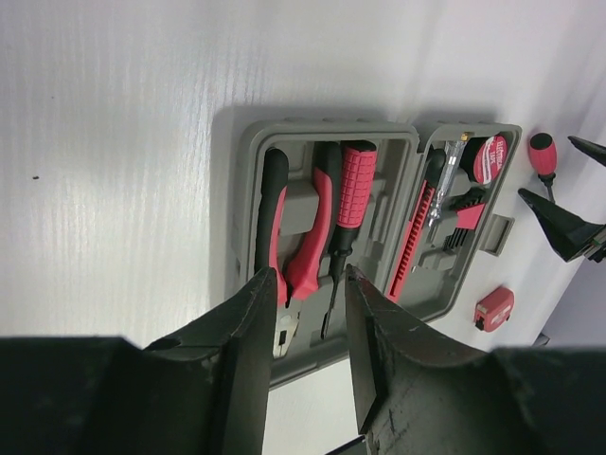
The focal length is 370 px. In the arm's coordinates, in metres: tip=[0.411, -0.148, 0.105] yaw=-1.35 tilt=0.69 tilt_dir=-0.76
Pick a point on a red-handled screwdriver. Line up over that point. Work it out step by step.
Red-handled screwdriver: at (356, 190)
Spot straight below the gripper: (237, 211)
Error right in the image ~ 0.076 m
Error up in the image ~ -0.004 m
Image right, in the arm's axes = (cos(yaw), sin(yaw)) = (cos(-1.35), sin(-1.35)) = (0.219, -0.976)
Image up, in the arm's axes = (-sin(yaw), cos(yaw)) = (0.976, 0.219)
Move = error right * image right + error up * image up = 0.076 * (0.219, -0.976) + (-0.004) * (0.976, 0.219) = (0.013, -0.075) m
Goal = tip + move = (0.411, -0.148) + (0.013, -0.075) = (0.424, -0.223) m
Length of the move = sqrt(0.013**2 + (-0.075)**2) = 0.076 m
Lined up before moving (within 0.02 m)? 0.076 >= 0.02, so no
